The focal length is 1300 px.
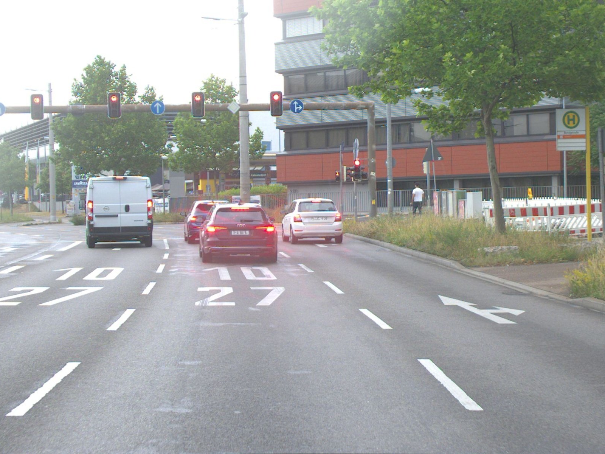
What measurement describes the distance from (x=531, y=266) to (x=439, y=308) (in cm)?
921

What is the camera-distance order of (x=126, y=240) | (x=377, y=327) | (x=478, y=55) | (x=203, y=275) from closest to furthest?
1. (x=377, y=327)
2. (x=203, y=275)
3. (x=478, y=55)
4. (x=126, y=240)

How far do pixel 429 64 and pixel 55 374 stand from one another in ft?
63.9

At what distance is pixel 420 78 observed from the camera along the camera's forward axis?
2994cm

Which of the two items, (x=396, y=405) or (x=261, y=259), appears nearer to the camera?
(x=396, y=405)

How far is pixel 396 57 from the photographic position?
3157 centimetres

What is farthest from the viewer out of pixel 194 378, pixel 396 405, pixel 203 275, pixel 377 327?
pixel 203 275

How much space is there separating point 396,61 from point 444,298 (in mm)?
10927

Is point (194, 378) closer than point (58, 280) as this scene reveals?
Yes

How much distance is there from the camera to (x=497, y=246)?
2945 cm

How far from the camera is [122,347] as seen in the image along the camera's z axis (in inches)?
522

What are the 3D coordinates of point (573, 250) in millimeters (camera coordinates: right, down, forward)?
(6034, 522, 28784)

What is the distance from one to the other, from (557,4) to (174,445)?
22363 millimetres

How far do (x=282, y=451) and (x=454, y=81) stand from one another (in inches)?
869

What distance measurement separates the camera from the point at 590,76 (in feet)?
98.0

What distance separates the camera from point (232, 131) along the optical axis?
7667 centimetres

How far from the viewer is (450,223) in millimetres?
38992

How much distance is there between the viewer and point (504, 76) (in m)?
28.6

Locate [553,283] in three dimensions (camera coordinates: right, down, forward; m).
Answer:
(4.45, 1.00, 22.98)

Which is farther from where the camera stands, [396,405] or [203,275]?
[203,275]

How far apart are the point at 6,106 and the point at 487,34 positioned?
2840 centimetres

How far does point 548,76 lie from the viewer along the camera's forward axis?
95.4ft

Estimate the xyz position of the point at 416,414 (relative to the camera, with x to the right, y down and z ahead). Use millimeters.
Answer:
(817, 1333, 9284)
